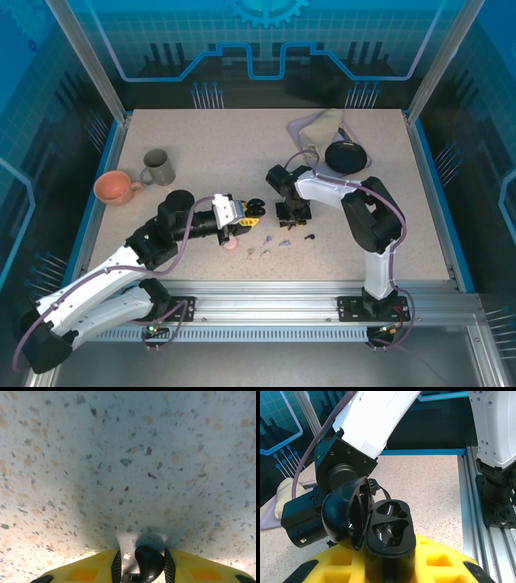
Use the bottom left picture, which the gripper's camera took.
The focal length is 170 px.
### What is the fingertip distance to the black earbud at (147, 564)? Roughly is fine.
approx. 8 millimeters

